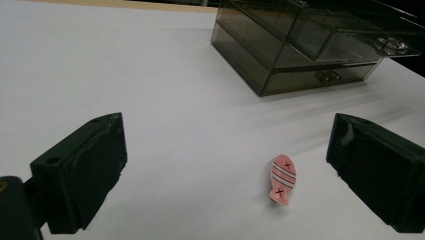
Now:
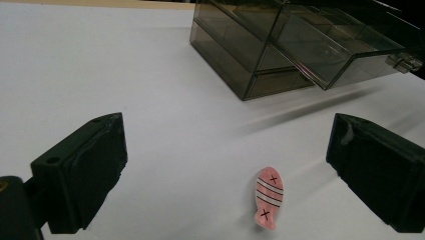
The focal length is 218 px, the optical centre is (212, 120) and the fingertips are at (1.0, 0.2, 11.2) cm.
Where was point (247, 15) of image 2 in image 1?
[267, 18]
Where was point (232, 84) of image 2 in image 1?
[250, 81]
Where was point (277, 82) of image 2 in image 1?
[293, 80]
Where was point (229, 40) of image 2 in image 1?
[249, 40]
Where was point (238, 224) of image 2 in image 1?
[254, 200]
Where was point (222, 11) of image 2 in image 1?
[244, 14]
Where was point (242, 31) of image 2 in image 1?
[262, 32]
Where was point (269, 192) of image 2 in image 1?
[283, 175]
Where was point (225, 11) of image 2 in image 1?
[247, 14]
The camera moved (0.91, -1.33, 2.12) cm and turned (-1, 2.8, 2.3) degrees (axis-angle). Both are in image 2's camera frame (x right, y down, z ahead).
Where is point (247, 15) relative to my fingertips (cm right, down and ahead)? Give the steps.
Match in image 1: (267, 18)
Lens distortion: small
With the camera's turn undone = (267, 18) rotated by (1, -2.8, -2.3) degrees = (252, 13)
Parallax in x = 252 - 247 = 5 px, too small to triangulate
Estimated depth ≈ 20.8 cm
Right of the camera = (x - centre x) * depth / focal length = (247 - 212) * 20.8 / 218 = 3.3 cm
Down from the camera = (y - centre y) * depth / focal length = (15 - 120) * 20.8 / 218 = -10.0 cm
From the fingertips = (right, down, depth) - fingertips = (3.3, -10.0, 20.8) - (1.0, 0.2, 11.2) = (2.3, -10.2, 9.6) cm
If I closed now, would that point be between the fingertips? no
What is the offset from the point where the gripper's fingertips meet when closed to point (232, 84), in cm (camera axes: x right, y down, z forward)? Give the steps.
Match in image 1: (250, 81)
Lens distortion: small
With the camera's turn undone = (250, 81) rotated by (1, -2.8, -2.3) degrees = (238, 76)
Parallax in y = 76 - 84 = -8 px, too small to triangulate
Estimated depth ≈ 25.1 cm
Right of the camera = (x - centre x) * depth / focal length = (232 - 212) * 25.1 / 218 = 2.3 cm
Down from the camera = (y - centre y) * depth / focal length = (84 - 120) * 25.1 / 218 = -4.1 cm
From the fingertips = (right, down, depth) - fingertips = (2.3, -4.1, 25.1) - (1.0, 0.2, 11.2) = (1.3, -4.3, 13.9) cm
If I closed now, would that point be between the fingertips? no
